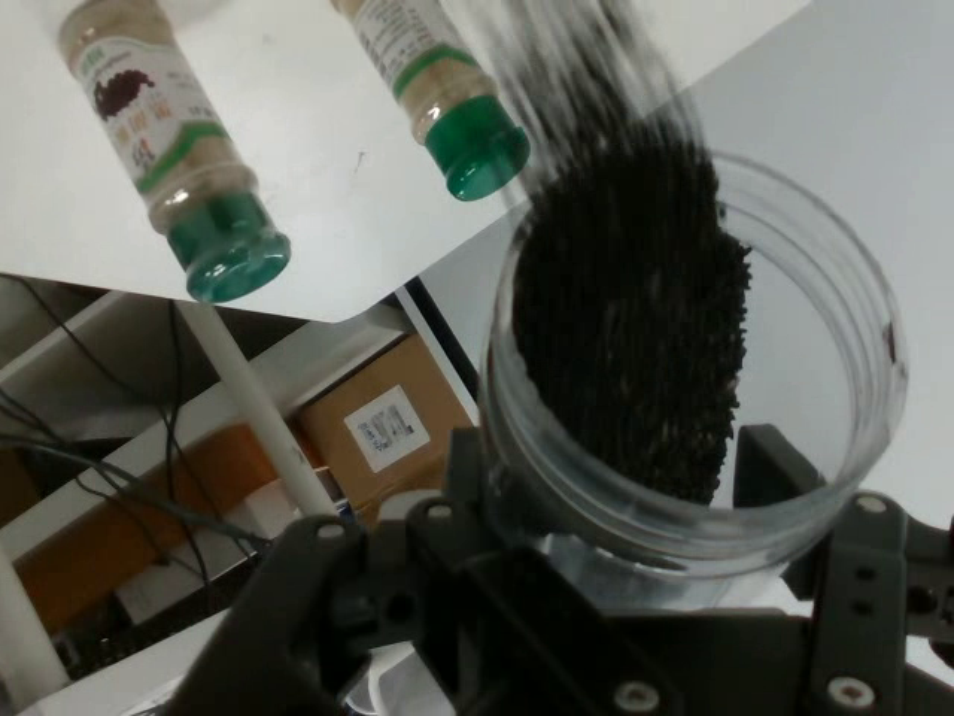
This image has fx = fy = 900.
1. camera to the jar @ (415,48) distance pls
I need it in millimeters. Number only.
340
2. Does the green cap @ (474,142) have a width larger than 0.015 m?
yep
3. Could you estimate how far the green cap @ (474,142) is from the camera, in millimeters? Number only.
332
